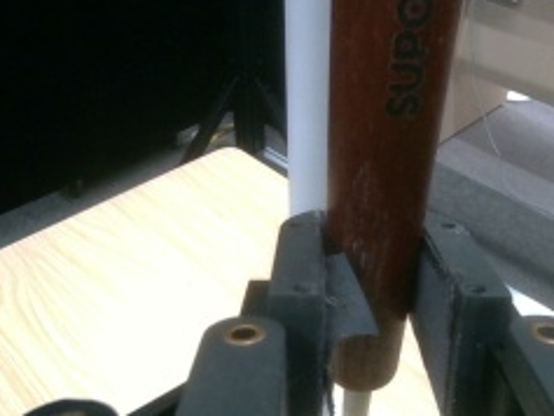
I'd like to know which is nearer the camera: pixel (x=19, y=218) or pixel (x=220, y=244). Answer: pixel (x=220, y=244)
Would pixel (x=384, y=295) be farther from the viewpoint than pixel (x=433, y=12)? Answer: yes
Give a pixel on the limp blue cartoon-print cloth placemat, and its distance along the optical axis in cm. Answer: limp blue cartoon-print cloth placemat not visible
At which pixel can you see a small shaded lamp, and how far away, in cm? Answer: no small shaded lamp visible
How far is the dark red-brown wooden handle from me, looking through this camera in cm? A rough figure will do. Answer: 8
